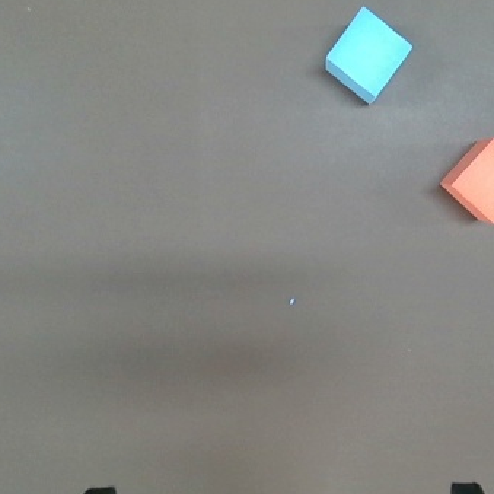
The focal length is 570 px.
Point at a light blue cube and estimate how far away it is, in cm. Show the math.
Location: (369, 53)
Edges: (345, 85), (388, 26)
Apparent span = √((388 − 345)² + (85 − 26)²) = 73 px
Actual span ≈ 6.7 cm
Distance = focal length × actual span ÷ apparent span = 570 × 6.7 ÷ 73 = 52.3 cm
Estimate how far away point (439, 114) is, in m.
0.600
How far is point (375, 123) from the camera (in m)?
0.603
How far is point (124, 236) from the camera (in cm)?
62.8
